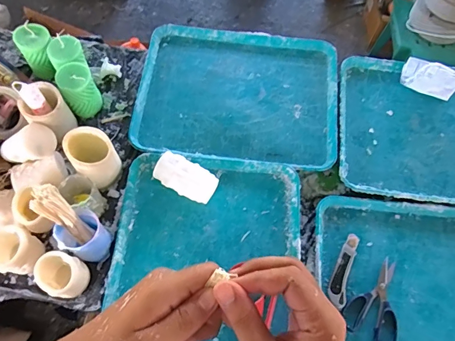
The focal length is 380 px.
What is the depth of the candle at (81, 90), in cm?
82.1
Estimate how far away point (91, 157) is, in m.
0.700
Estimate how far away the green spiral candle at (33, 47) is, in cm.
84.3
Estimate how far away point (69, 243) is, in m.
0.651
